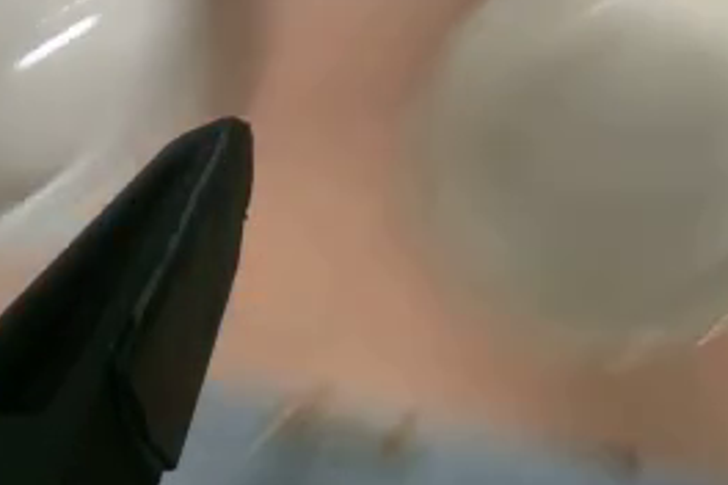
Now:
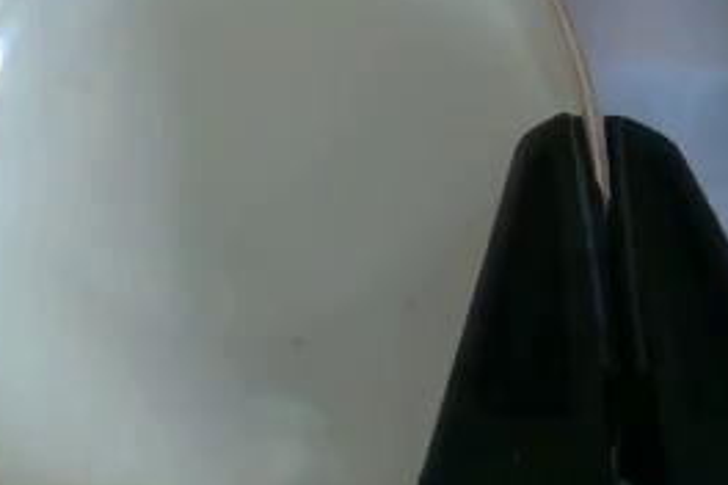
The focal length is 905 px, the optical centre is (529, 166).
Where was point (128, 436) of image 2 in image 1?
out of view
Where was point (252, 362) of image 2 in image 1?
out of view
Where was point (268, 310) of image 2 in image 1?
out of view
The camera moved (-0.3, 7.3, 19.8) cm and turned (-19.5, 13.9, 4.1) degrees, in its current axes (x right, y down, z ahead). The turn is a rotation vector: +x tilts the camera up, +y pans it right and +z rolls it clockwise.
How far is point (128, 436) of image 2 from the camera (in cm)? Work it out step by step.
In image 1: out of view, so can't triangulate
Depth ≈ 17.7 cm
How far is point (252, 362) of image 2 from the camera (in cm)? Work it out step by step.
In image 1: out of view, so can't triangulate
Depth ≈ 17.9 cm
